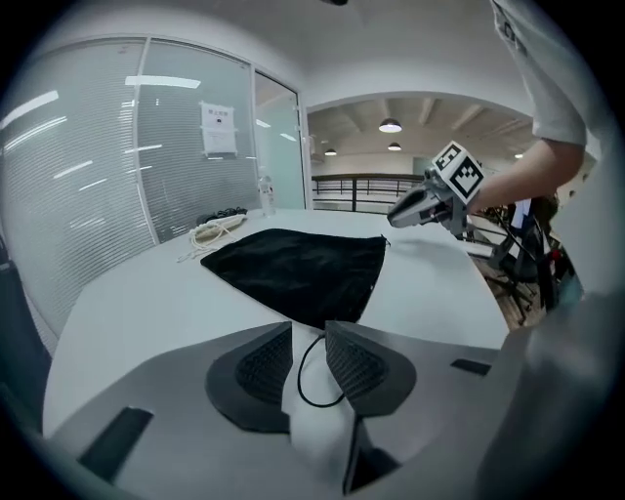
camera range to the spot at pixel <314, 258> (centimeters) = 27.6
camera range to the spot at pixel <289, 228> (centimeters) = 48.6
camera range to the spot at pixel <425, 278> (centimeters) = 19.7
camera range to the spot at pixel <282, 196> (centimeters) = 202.7
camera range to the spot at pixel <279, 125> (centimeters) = 158.9
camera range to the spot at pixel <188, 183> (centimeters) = 89.0
